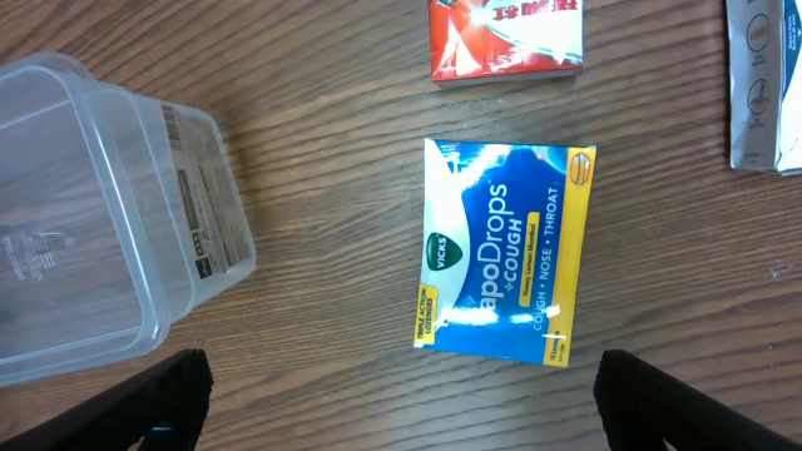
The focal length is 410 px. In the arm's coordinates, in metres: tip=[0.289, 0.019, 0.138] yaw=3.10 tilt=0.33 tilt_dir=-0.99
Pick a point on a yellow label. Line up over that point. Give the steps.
Yellow label: at (427, 295)
Going straight down, the gripper lands at: (443, 256)
Error right in the image ~ -0.007 m
Error up in the image ~ -0.021 m
Image right, in the arm's axes = (cos(yaw), sin(yaw)) = (cos(3.10), sin(3.10)) = (-0.999, 0.042)
Image up, in the arm's axes = (-sin(yaw), cos(yaw)) = (-0.042, -0.999)
Move = error right * image right + error up * image up = -0.007 * (-0.999, 0.042) + (-0.021) * (-0.042, -0.999) = (0.008, 0.021) m
New position = tip + move = (0.289, 0.019) + (0.008, 0.021) = (0.297, 0.040) m
Distance to move = sqrt(0.008**2 + 0.021**2) = 0.022 m
Lined up before the move (within 0.02 m)? 0.022 >= 0.02, so no
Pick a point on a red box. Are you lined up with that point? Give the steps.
Red box: at (503, 39)
Going straight down, the gripper lands at: (443, 256)
Error right in the image ~ 0.026 m
Error up in the image ~ 0.105 m
Image right, in the arm's axes = (cos(yaw), sin(yaw)) = (cos(3.10), sin(3.10)) = (-0.999, 0.042)
Image up, in the arm's axes = (-sin(yaw), cos(yaw)) = (-0.042, -0.999)
Move = error right * image right + error up * image up = 0.026 * (-0.999, 0.042) + 0.105 * (-0.042, -0.999) = (-0.030, -0.104) m
New position = tip + move = (0.289, 0.019) + (-0.030, -0.104) = (0.259, -0.085) m
Distance to move = sqrt((-0.030)**2 + (-0.104)**2) = 0.108 m
Lined up (within 0.02 m)? 0.108 >= 0.02, so no
